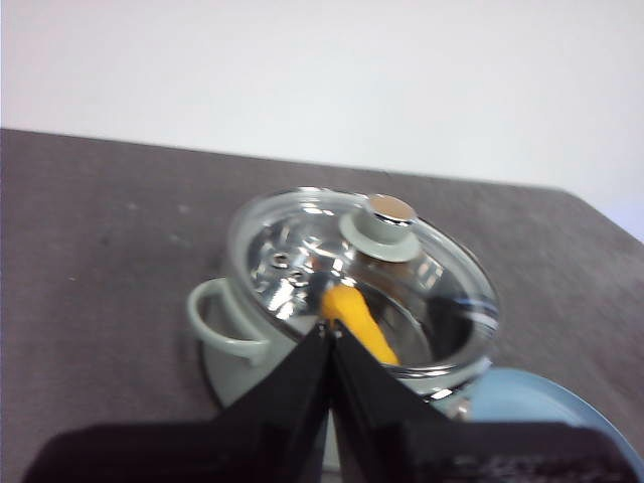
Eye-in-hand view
If the steamer at (x=244, y=372) were spun around to face directly away from the corn at (x=358, y=319), which side of the picture would it be facing, right or left?
Left.
Scanning the image right to left, which of the steamer at (x=244, y=372) or the corn at (x=358, y=319) would the arm reach last?
The steamer.
